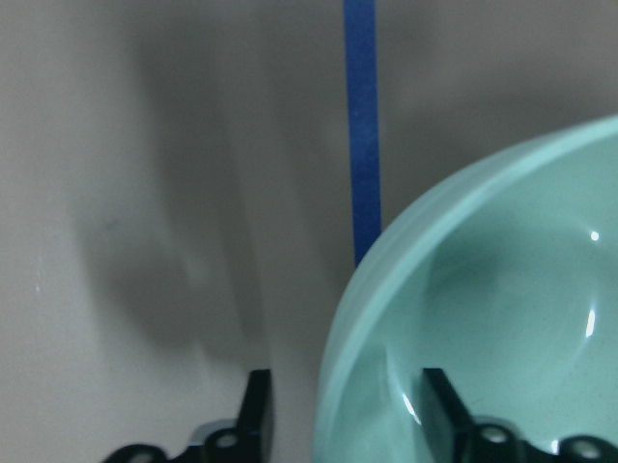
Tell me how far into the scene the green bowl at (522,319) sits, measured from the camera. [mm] 167 mm.
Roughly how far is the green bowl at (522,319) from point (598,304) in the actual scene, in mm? 29 mm.
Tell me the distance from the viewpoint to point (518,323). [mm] 167 mm.
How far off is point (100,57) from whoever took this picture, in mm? 134 mm.
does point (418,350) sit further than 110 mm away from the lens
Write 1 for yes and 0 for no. 1
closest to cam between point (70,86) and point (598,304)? Point (70,86).
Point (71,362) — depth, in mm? 156 mm.
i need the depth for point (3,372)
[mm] 154 mm.
